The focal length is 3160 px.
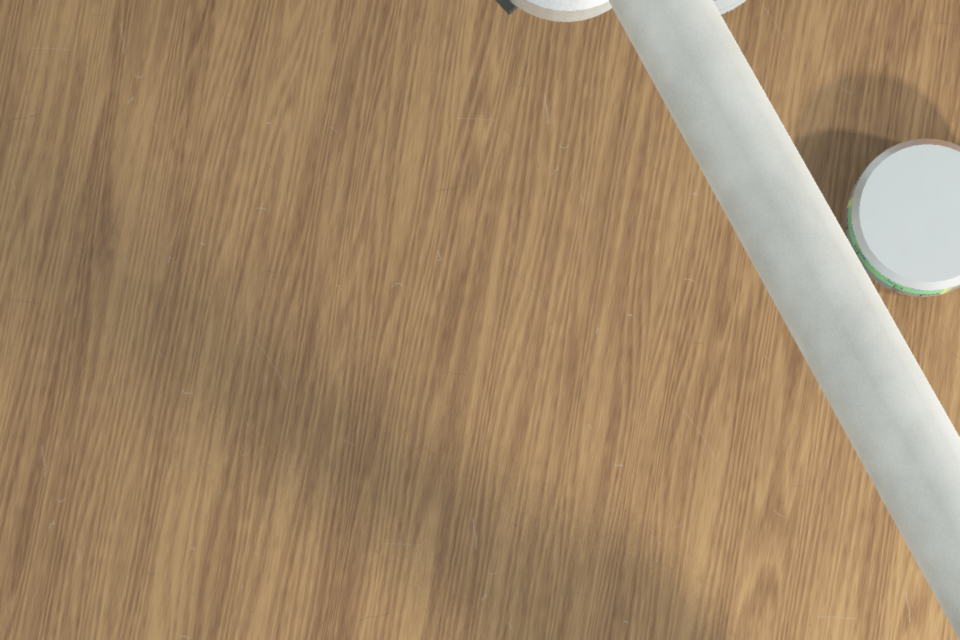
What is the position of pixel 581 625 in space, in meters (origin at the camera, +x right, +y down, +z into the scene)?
(0.056, 0.169, 1.748)

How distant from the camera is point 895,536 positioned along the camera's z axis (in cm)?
175.5

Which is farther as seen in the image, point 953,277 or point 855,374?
point 953,277

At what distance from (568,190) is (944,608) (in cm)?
56.5

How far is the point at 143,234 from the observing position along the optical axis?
1.776m

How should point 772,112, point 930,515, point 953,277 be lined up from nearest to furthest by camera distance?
1. point 930,515
2. point 772,112
3. point 953,277

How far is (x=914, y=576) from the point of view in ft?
5.749

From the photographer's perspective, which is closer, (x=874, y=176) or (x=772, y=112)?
(x=772, y=112)

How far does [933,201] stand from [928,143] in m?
0.033

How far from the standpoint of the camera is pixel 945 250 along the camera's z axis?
1.740 meters

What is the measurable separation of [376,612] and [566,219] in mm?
244

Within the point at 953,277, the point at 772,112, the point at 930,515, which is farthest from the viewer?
the point at 953,277

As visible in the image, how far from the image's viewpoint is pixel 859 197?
1745 millimetres

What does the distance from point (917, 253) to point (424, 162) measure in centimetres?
28.0

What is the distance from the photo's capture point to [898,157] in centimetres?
174.7

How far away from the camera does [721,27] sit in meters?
1.365

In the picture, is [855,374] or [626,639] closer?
[855,374]

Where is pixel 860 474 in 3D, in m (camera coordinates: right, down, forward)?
(0.212, 0.086, 1.759)

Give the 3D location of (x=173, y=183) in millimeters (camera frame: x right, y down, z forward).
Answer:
(-172, -77, 1779)

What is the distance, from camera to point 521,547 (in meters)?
1.754

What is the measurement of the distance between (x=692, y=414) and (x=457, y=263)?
0.156 meters

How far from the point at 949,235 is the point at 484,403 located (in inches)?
10.76

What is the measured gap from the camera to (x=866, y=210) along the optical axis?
1.743 m
